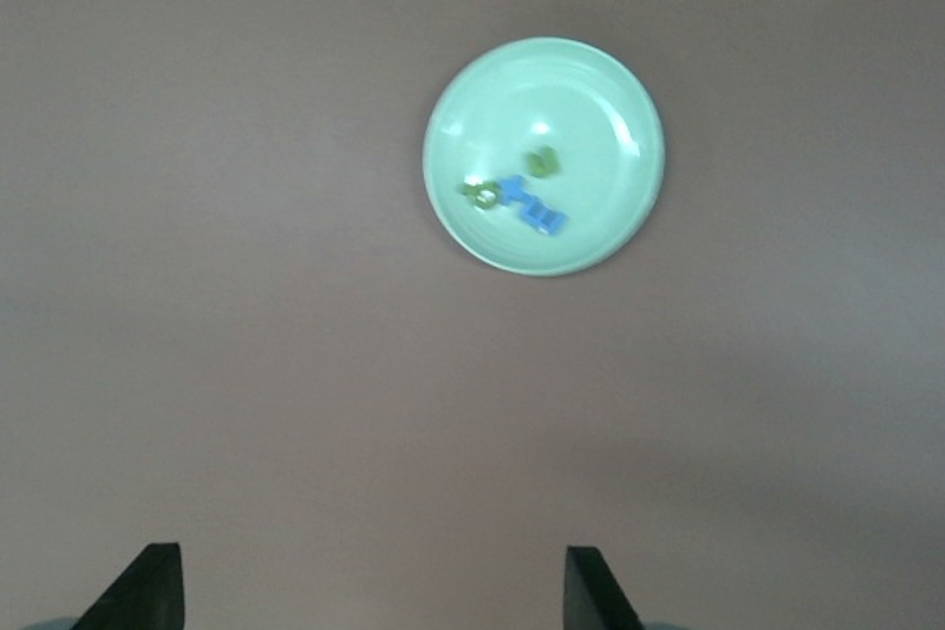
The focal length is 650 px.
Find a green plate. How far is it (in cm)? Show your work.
Pixel: (548, 111)
Opposite edges: (424, 157), (664, 157)
Size in pixels = 664 - 424 = 240 px
Physical size: about 20.3 cm
Depth = focal length * physical size / size in pixels = 650 * 20.3 / 240 = 55.0 cm
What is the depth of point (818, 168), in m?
0.545
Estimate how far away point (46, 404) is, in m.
0.700
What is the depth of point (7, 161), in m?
0.677
